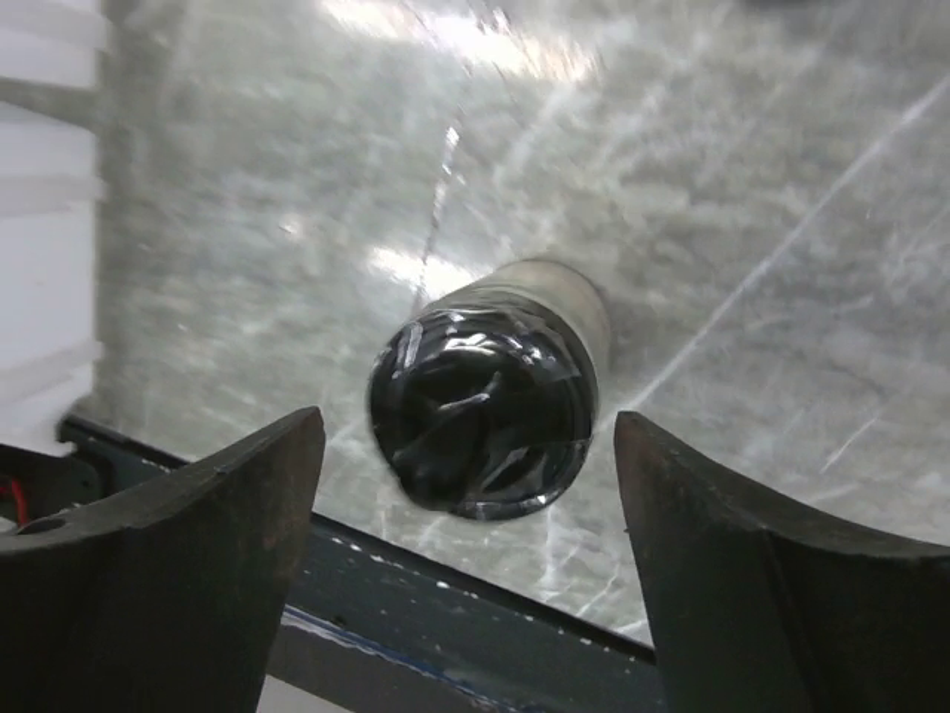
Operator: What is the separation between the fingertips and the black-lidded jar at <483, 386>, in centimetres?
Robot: 1.3 centimetres
